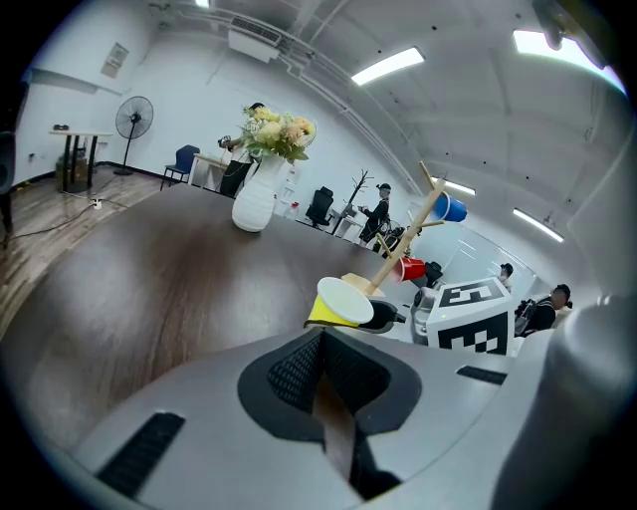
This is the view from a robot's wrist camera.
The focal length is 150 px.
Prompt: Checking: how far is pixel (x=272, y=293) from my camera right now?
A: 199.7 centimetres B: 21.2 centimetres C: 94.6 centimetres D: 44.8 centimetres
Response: B: 21.2 centimetres

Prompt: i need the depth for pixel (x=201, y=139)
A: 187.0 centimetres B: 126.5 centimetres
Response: A: 187.0 centimetres

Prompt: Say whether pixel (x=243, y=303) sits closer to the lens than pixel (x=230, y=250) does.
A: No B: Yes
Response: B: Yes

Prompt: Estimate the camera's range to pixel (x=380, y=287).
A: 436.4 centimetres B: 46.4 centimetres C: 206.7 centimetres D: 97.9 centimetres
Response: B: 46.4 centimetres

